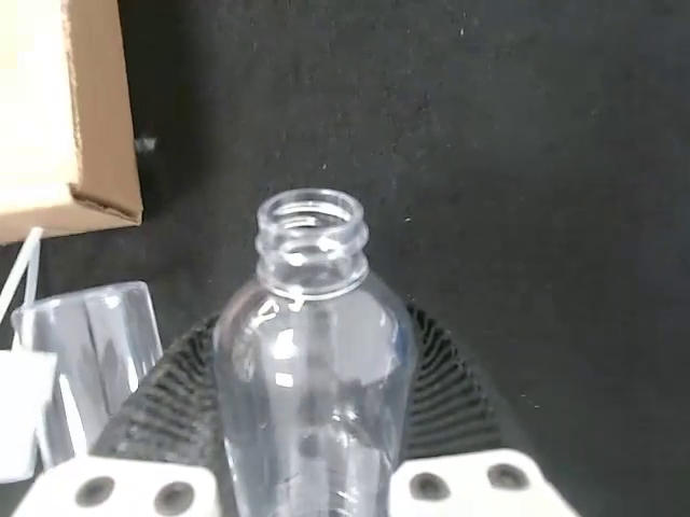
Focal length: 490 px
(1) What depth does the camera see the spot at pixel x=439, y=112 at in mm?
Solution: 203 mm
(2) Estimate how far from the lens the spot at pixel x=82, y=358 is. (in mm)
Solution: 181 mm
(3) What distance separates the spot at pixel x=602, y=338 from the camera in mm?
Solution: 198 mm
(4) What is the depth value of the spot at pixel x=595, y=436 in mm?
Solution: 195 mm
